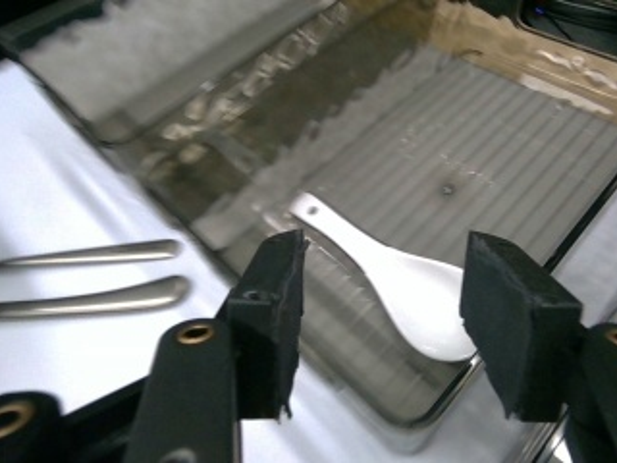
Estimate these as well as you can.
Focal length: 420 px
Query: I'd like the distance from the camera to the white spoon at pixel (398, 284).
Result: About 20.3 cm
Query: What distance separates the point at (411, 141) from the point at (16, 157)?
Result: About 30.0 cm
Query: Need depth of the point at (434, 319) from the camera.
Result: About 18.7 cm
Query: As seen in the photo, which lies farther from the camera: the point at (498, 411) or the point at (159, 272)?
Result: The point at (159, 272)
Query: Compare the depth of the point at (16, 157) and the point at (97, 357). Which is farther?
Result: The point at (16, 157)
Query: How far is the point at (411, 141) from where the picture was taken?
Result: About 27.3 cm
Query: What depth would a depth sensor at the camera report for the point at (353, 390)?
Result: About 12.3 cm
Query: Please determine how far apart the point at (159, 272) and the white spoon at pixel (398, 284) are.
Result: About 14.0 cm
